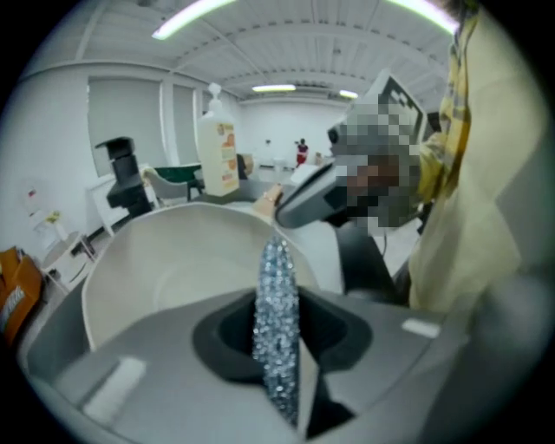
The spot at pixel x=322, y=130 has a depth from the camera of 144.6 inches.
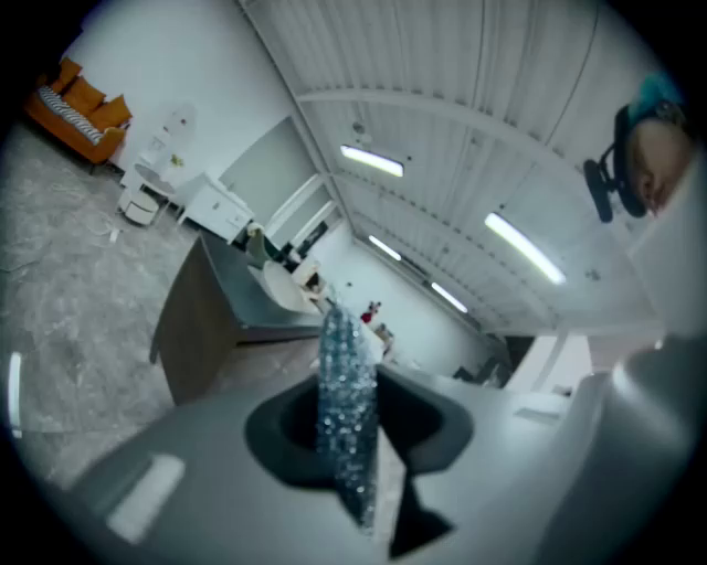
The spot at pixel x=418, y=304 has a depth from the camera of 204.5 inches.
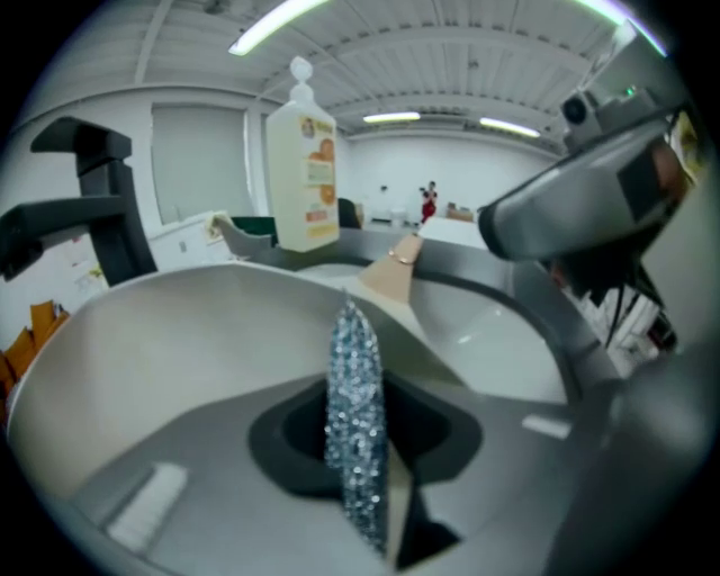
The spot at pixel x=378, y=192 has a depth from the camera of 168.3 inches.
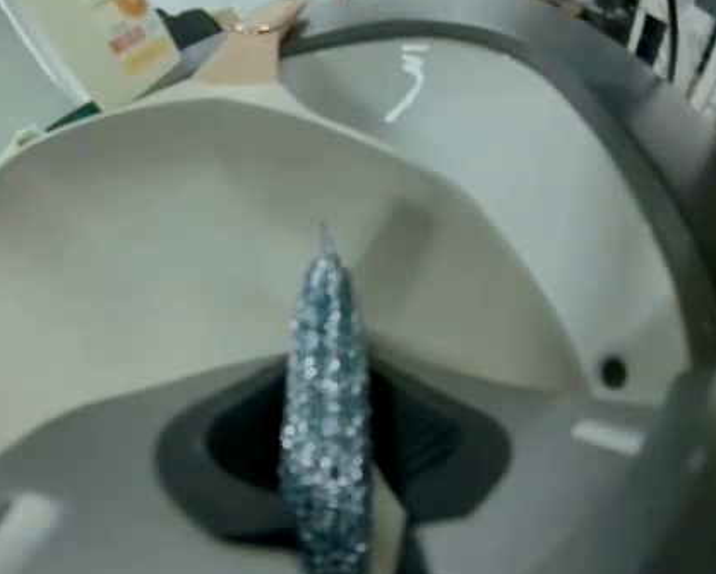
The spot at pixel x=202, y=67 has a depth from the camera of 3.7 inches.
